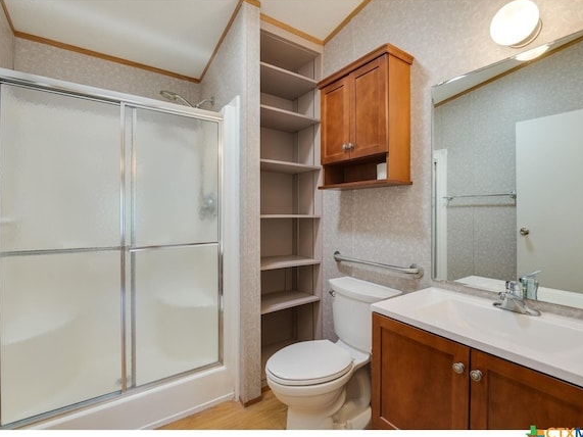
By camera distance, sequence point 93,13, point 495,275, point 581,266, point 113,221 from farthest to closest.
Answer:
point 93,13, point 113,221, point 495,275, point 581,266

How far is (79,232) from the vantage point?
4.63 ft

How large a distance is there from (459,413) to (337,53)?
2186 millimetres

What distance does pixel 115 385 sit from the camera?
58.6 inches

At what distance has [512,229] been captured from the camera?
118cm

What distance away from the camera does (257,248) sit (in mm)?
1704

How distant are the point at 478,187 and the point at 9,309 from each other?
2.35m

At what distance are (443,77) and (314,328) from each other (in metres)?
1.89

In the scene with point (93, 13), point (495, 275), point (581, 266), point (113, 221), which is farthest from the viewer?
point (93, 13)

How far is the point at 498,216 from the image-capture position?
47.9 inches

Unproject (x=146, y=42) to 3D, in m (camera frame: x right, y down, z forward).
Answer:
(-1.12, -1.36, 2.04)

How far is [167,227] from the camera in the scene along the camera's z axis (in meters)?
1.64

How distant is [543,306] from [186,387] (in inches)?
73.3

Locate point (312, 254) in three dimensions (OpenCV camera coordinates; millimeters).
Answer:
(176, 298, 2165)

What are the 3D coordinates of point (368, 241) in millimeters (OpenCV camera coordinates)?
(507, 152, 1746)

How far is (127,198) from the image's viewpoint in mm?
1514

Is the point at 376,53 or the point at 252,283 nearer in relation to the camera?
the point at 376,53

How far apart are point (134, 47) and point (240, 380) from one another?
2590 millimetres

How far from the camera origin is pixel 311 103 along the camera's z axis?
214 cm

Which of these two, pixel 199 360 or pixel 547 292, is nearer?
pixel 547 292

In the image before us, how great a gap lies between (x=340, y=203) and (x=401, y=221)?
0.50m

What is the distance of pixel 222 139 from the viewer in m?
1.77

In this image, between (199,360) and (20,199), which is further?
(199,360)
